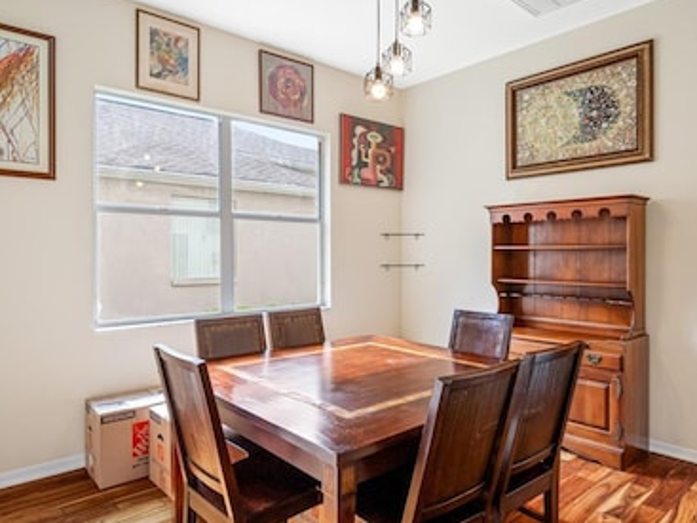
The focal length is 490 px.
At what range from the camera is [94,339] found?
10.3 feet

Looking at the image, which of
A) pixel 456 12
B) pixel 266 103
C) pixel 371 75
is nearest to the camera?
pixel 371 75

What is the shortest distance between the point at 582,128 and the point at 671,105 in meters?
0.56

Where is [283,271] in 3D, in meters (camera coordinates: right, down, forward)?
(-0.53, 0.08, 4.17)

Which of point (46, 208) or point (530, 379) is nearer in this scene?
point (530, 379)

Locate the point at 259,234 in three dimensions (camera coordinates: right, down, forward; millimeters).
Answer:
(-709, -216, 4019)

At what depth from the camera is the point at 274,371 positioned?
2.29m

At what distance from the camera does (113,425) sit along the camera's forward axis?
9.30ft

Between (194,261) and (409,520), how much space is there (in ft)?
8.82

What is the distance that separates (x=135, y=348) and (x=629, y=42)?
12.6 ft

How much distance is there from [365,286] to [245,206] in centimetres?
135

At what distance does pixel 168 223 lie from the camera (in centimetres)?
354

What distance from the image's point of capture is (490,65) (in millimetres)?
4042

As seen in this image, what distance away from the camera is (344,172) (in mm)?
4410

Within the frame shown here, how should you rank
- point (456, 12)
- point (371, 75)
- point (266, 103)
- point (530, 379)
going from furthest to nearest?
point (266, 103), point (456, 12), point (371, 75), point (530, 379)

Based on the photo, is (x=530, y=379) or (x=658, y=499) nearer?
(x=530, y=379)

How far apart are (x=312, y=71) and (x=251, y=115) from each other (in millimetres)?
744

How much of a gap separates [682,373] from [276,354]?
2531mm

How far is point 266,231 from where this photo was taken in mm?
4065

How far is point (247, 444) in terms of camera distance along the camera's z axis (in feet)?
7.16

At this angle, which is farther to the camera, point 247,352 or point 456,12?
point 456,12

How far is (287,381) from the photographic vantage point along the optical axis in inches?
84.1

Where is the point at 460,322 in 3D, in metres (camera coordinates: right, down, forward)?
(0.66, 0.36, 2.84)
